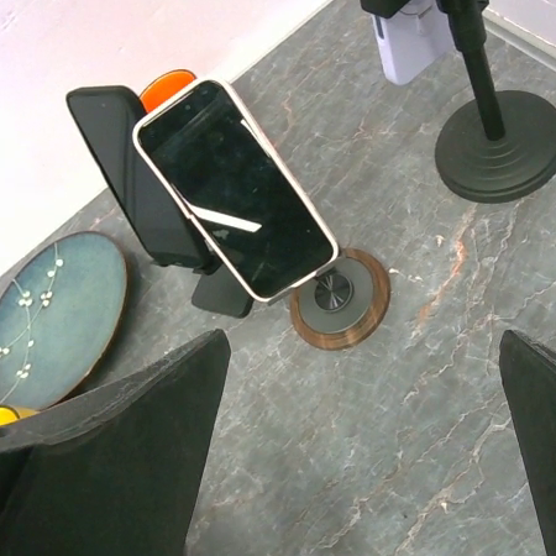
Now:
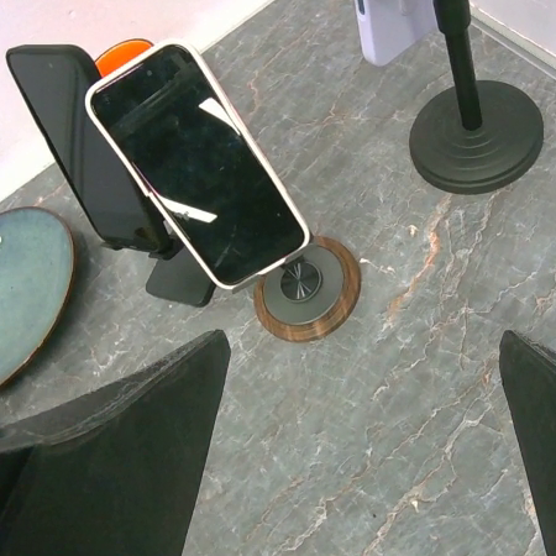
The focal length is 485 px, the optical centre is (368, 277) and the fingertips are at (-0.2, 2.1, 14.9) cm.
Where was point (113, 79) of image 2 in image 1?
[156, 115]
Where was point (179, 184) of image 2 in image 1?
[217, 207]
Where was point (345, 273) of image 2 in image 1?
[375, 283]
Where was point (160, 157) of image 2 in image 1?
[199, 183]
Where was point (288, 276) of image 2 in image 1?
[321, 287]
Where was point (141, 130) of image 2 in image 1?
[182, 159]
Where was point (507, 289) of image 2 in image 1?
[532, 296]
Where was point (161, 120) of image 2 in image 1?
[199, 149]
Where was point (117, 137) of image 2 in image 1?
[162, 167]
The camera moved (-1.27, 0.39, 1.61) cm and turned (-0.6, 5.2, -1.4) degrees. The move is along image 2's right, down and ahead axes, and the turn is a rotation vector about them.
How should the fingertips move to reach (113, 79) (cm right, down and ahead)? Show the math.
Match in image 1: (156, 115)
Lens distortion: small
Without the rotation = (156, 115) rotated by (0.6, -5.2, 1.4) degrees = (105, 96)
Parallax in y = 96 − 79 = 17 px
Pixels from centre = 96 − 277 = -181 px
Depth = (focal length × move down − pixels from centre × move ahead) / parallax = (485 × 0.39 − (-181) × 1.61) / 17 = (189.15 − (-291.41)) / 17 = 480.56 / 17 = 28.3 cm
Right of the camera ≈ -15.2 cm
Down from the camera ≈ -11.7 cm
From the fingertips = (right, down, depth) − fingertips = (-15.2, -11.7, 28.3) − (-0.2, 2.1, 14.9) = (-15.0, -13.8, 13.4) cm
Between the fingers? no
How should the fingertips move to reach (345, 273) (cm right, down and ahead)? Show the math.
Match in image 1: (375, 283)
Lens distortion: small
Without the rotation = (375, 283) rotated by (0.6, -5.2, 1.4) degrees = (331, 278)
Parallax in x = 331 − 345 = -14 px
Pixels from centre = 331 − 368 = -37 px
Depth = (focal length × move right − pixels from centre × move ahead) / parallax = (485 × (-1.27) − (-37) × 1.61) / (-14) = (-615.95 − (-59.57)) / (-14) = -556.38 / (-14) = 39.7 cm
Right of the camera = (x − centre x) × depth / focal length = (345 − 368) × 39.7 / 485 = -1.9 cm
Down from the camera = (y − centre y) × depth / focal length = (273 − 277) × 39.7 / 485 = -0.3 cm
From the fingertips = (right, down, depth) − fingertips = (-1.9, -0.3, 39.7) − (-0.2, 2.1, 14.9) = (-1.7, -2.4, 24.8) cm
Between the fingers? no
